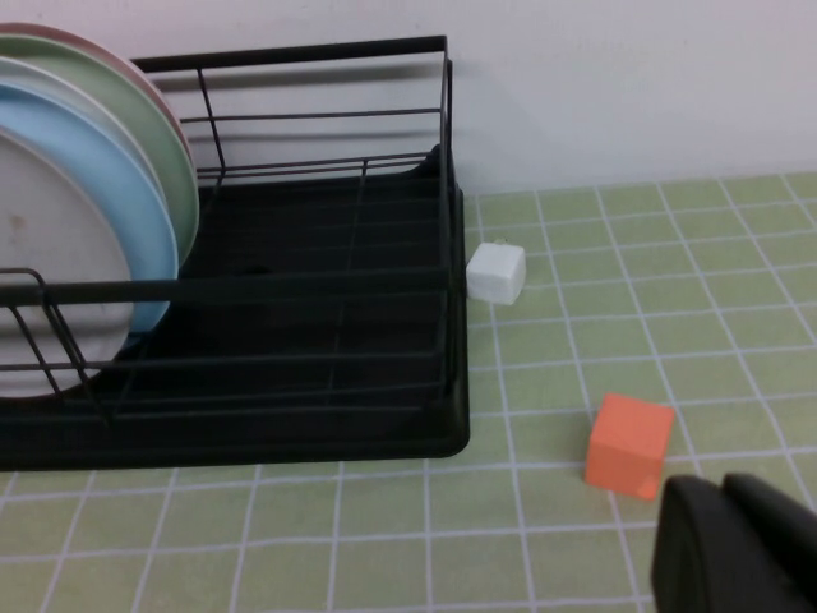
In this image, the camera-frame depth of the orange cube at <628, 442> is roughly 39.5 centimeters.
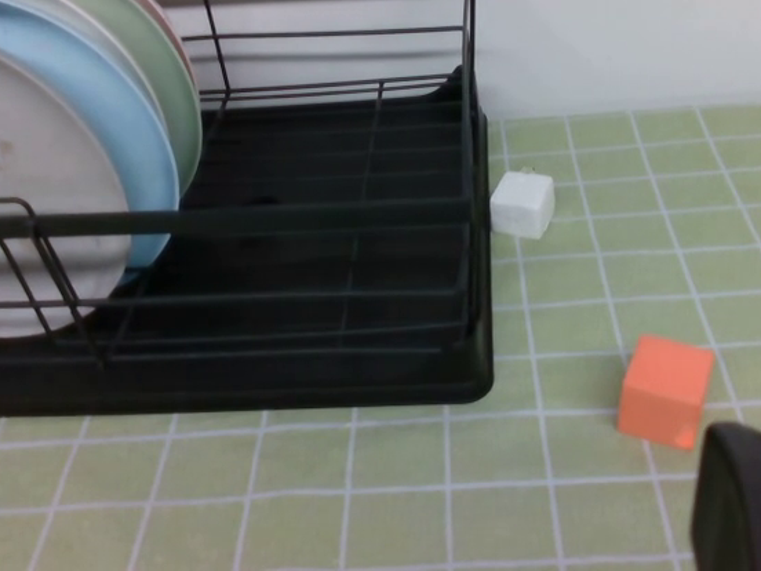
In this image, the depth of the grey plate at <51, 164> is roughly 45.2 centimeters.
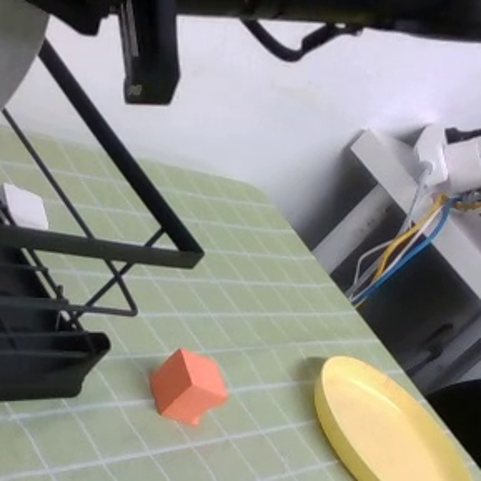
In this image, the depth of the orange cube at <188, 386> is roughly 70.2 centimeters.
